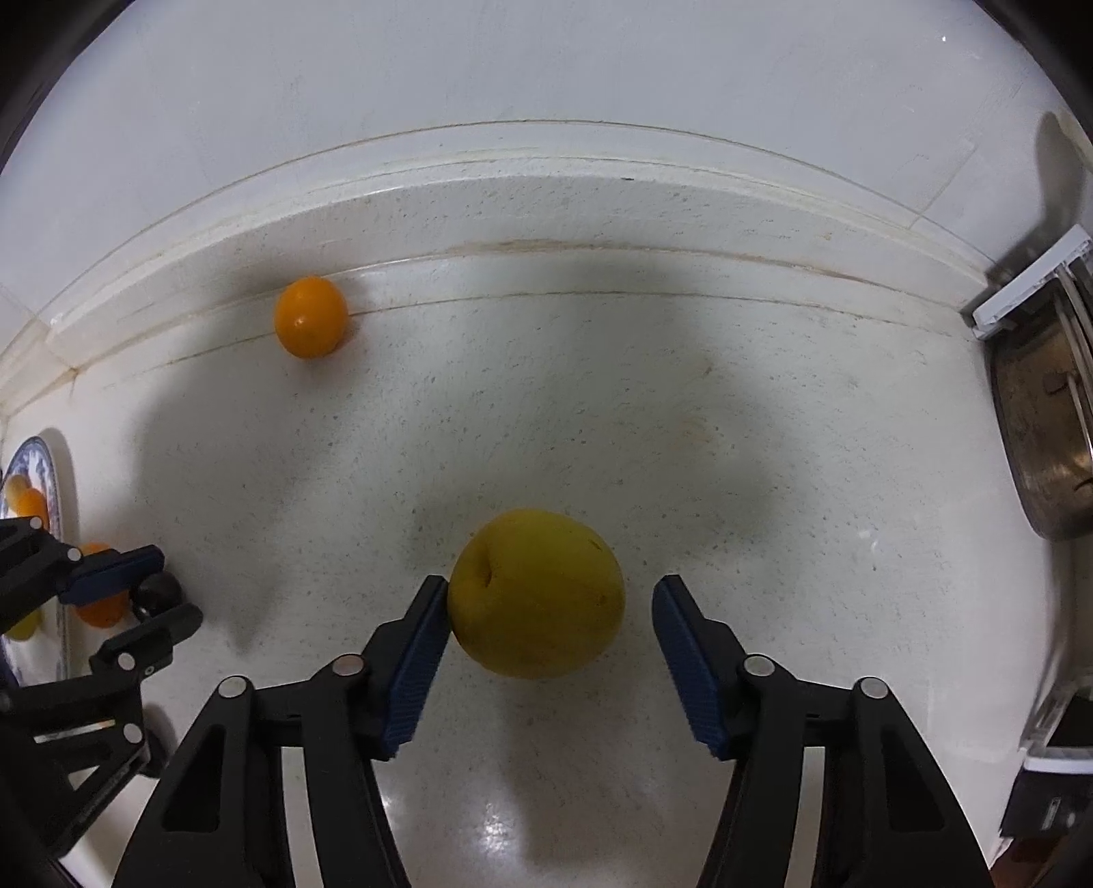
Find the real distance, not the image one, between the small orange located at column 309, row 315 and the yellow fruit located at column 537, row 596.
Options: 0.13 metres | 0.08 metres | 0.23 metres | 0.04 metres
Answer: 0.13 metres
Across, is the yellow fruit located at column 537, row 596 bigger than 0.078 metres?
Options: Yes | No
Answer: No
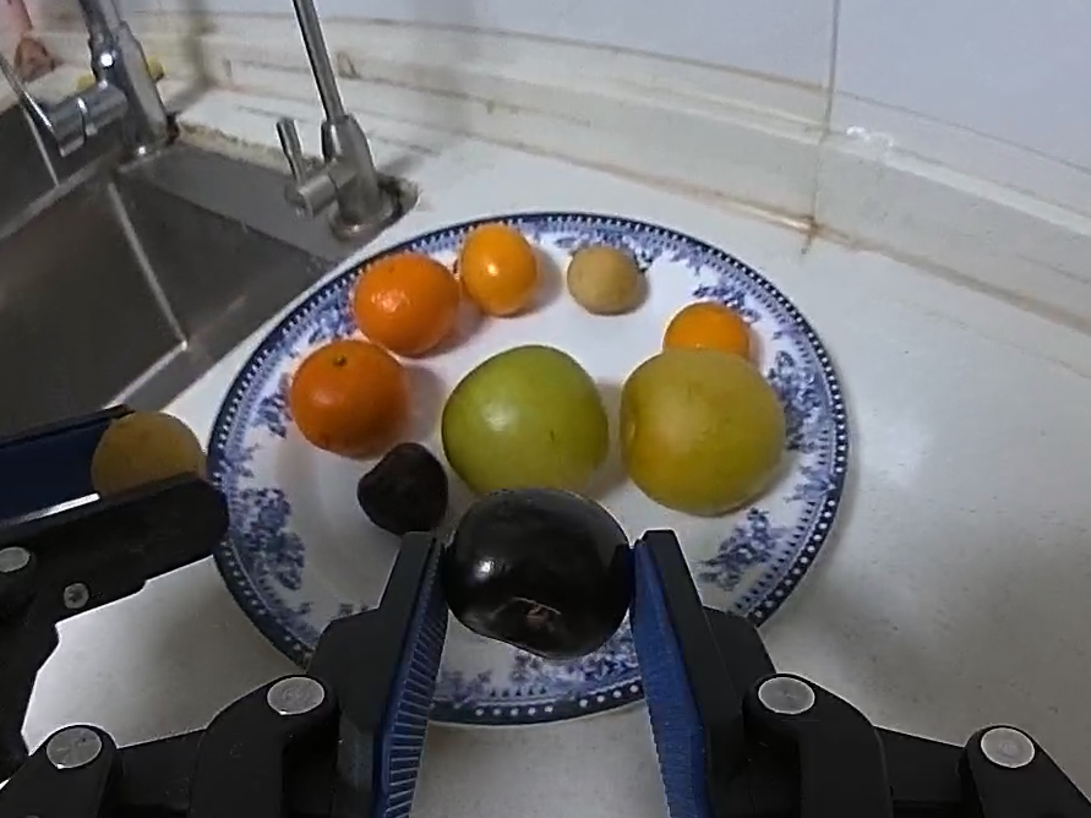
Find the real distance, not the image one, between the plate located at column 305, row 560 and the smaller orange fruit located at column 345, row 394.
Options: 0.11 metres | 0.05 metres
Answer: 0.05 metres
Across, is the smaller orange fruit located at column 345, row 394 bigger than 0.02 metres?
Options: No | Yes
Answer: Yes
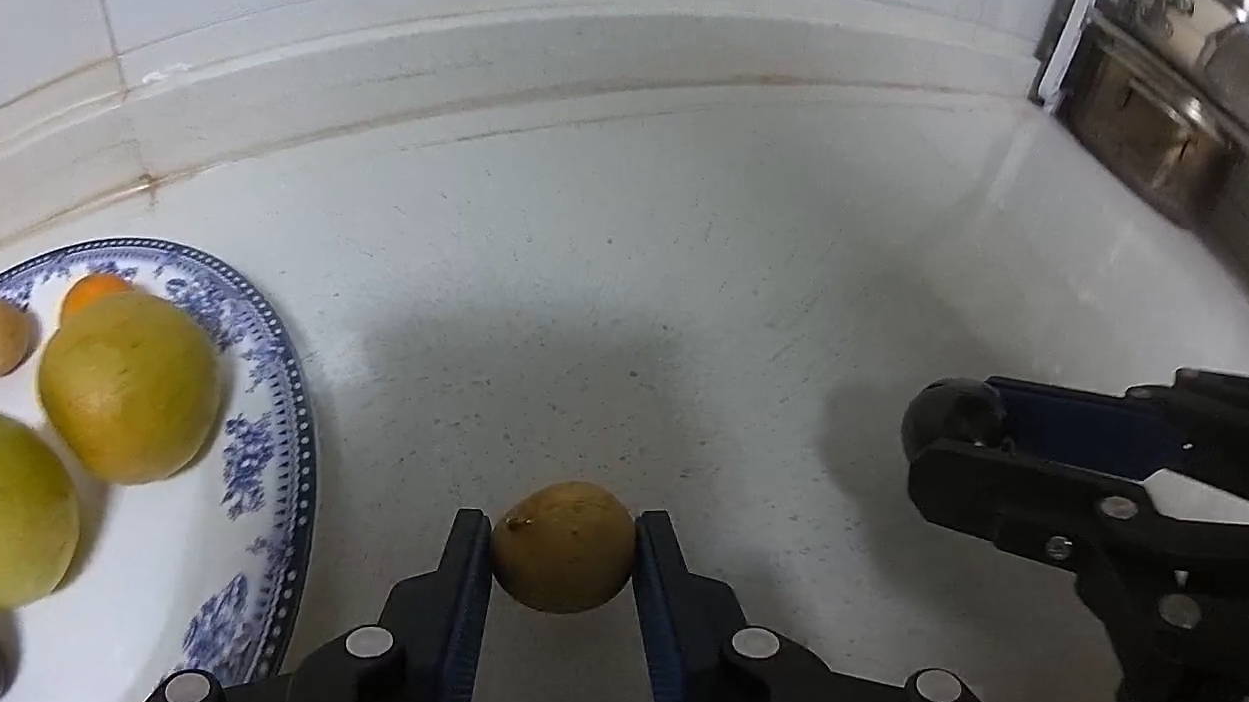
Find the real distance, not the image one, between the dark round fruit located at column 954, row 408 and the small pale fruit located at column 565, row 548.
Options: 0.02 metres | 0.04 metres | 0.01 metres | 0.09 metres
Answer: 0.09 metres
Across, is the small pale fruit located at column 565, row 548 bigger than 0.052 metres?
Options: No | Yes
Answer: No
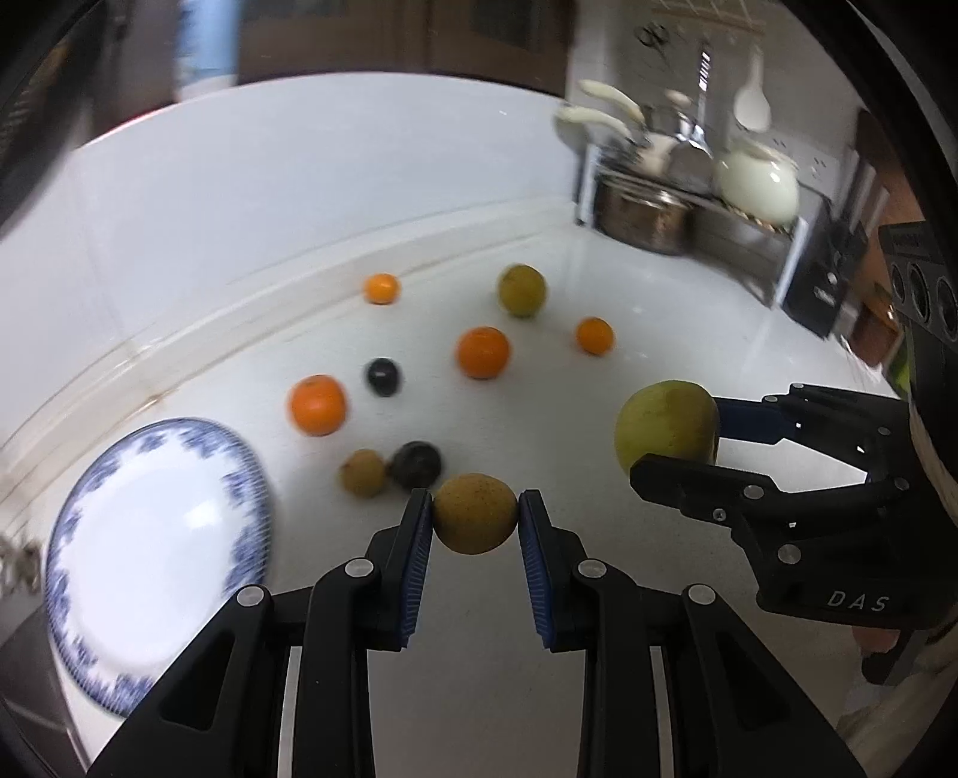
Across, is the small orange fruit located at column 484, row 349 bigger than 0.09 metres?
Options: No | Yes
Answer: No
